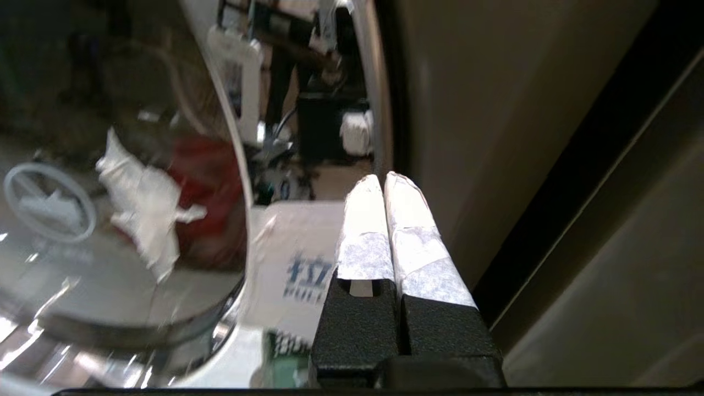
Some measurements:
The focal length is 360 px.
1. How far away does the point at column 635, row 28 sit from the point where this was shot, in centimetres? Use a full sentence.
From where the picture was taken, the point at column 635, row 28 is about 12.3 centimetres away.
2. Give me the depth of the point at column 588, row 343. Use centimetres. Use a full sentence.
The distance between the lens and the point at column 588, row 343 is 16.4 centimetres.
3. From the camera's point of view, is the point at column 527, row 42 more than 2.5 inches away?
Yes
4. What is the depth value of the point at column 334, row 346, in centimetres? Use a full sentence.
The point at column 334, row 346 sits 7.4 centimetres from the camera.
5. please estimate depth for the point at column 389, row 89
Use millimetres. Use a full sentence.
The z-distance from the camera to the point at column 389, row 89 is 138 millimetres.
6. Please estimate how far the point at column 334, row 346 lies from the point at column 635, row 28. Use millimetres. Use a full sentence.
The distance of the point at column 334, row 346 from the point at column 635, row 28 is about 145 millimetres.
